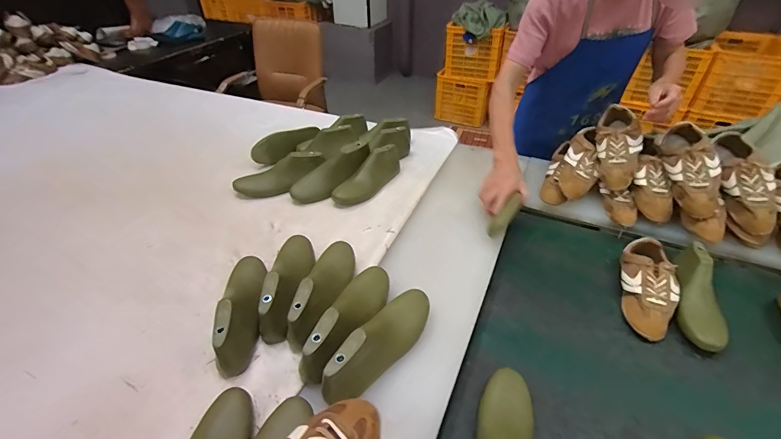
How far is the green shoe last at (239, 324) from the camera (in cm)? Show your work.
Opposite edges: (245, 256), (230, 377)
Actual span ≈ 23.6 cm
Apparent span = √((245 - 230)² + (377 - 256)²) = 122 px
Focal length ≈ 380 px
Depth = focal length · actual span / apparent span = 380 · 23.6 / 122 = 73.5 cm
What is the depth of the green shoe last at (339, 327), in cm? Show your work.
Opposite edges: (386, 272), (300, 376)
Actual span ≈ 25.0 cm
Apparent span = √((386 - 300)² + (376 - 272)²) = 135 px
Depth = focal length · actual span / apparent span = 380 · 25.0 / 135 = 70.4 cm
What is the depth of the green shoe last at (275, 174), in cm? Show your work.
Opposite edges: (239, 193), (321, 154)
Actual span ≈ 26.1 cm
Apparent span = √((321 - 239)² + (193 - 154)²) = 91 px
Depth = focal length · actual span / apparent span = 380 · 26.1 / 91 = 109.0 cm
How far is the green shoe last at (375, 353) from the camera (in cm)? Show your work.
Opposite edges: (322, 396), (427, 297)
Actual span ≈ 25.1 cm
Apparent span = √((427 - 322)² + (396 - 297)²) = 144 px
Depth = focal length · actual span / apparent span = 380 · 25.1 / 144 = 66.2 cm
